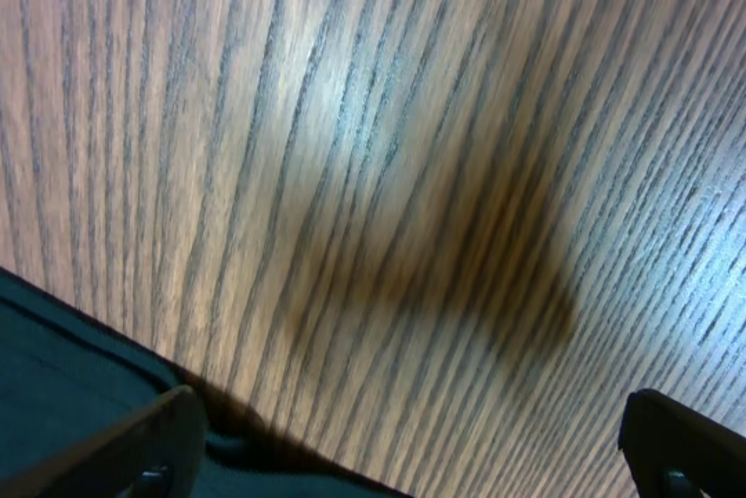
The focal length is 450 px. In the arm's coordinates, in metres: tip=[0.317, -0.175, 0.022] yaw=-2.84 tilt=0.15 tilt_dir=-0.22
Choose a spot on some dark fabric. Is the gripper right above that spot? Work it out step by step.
Dark fabric: pixel (65, 375)
Going straight down, the gripper lands at: (427, 336)
Offset right in the picture ≈ -0.121 m
Offset up in the picture ≈ -0.025 m
Picture right, in the arm's axes = (cos(yaw), sin(yaw)) = (cos(-2.84), sin(-2.84)) = (-0.955, -0.297)
Picture up, in the arm's axes = (-sin(yaw), cos(yaw)) = (0.297, -0.955)
Move = offset right × picture right + offset up × picture up = -0.121 × (-0.955, -0.297) + (-0.025) × (0.297, -0.955) = (0.108, 0.060) m
New position = tip + move = (0.317, -0.175) + (0.108, 0.060) = (0.425, -0.115) m
Distance to move = √(0.108² + 0.060²) = 0.124 m
Lined up (within 0.02 m)? 0.124 ≥ 0.02, so no
